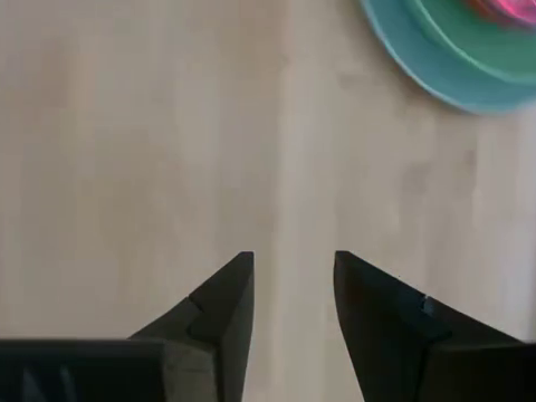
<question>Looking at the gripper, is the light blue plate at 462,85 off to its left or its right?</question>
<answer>right</answer>
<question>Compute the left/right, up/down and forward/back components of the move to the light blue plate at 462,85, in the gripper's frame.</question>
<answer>right: 15.1 cm, then up: 4.4 cm, then forward: 20.3 cm</answer>
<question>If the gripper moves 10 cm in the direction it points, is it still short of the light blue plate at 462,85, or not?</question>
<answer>yes</answer>
